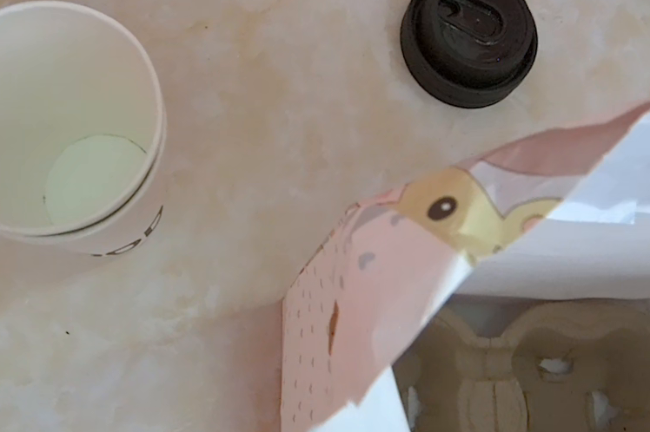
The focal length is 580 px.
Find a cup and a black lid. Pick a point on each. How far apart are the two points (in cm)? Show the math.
Cup: at (44, 126), depth ≈ 29.3 cm
Black lid: at (467, 24), depth ≈ 37.2 cm
Gap across the image ≈ 24.2 cm
Depth gap = 37.2 - 29.3 = 7.9 cm
Distance = √(gap across the image² + depth gap²) = √(24.2² + 7.9²) = 25.5 cm
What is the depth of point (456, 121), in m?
0.39
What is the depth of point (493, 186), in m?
0.12
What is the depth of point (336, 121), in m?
0.37
